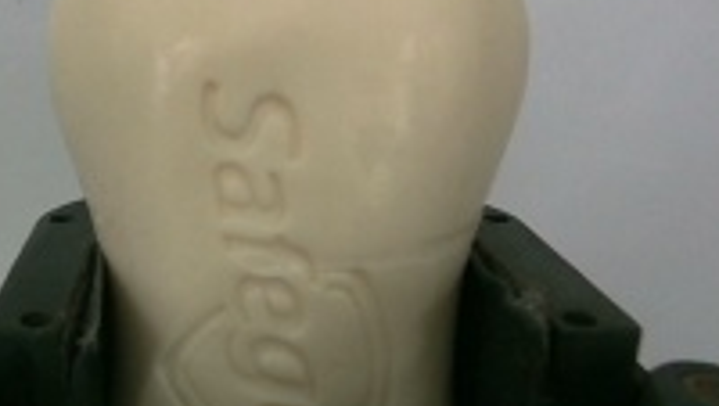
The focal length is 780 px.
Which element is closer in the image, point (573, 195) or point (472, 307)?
point (472, 307)

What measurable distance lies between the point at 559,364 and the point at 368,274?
1.9 centimetres

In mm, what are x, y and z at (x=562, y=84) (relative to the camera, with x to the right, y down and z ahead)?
(41, -24, 171)

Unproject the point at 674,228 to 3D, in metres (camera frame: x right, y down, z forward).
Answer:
(0.062, 0.005, 0.172)

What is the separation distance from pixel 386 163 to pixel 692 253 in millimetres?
116

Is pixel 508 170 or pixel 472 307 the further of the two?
pixel 508 170

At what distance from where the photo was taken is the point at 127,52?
7.3 centimetres

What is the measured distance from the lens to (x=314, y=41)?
7.3 centimetres

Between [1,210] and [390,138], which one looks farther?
[1,210]

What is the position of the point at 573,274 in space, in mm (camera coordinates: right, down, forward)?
(21, 7, 86)

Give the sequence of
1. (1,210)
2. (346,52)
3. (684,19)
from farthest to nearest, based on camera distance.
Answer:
1. (684,19)
2. (1,210)
3. (346,52)

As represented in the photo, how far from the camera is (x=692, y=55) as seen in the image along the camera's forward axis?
0.175 m

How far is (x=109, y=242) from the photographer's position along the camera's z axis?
81 millimetres

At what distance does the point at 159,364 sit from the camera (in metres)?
0.079

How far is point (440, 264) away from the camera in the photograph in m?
0.084

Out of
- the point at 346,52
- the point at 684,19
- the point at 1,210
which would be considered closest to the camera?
the point at 346,52

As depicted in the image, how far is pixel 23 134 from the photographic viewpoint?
0.506ft

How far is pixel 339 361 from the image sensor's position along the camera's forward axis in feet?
0.258

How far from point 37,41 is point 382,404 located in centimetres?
11.5

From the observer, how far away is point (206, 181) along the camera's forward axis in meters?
0.074

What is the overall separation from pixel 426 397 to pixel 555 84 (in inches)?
4.00
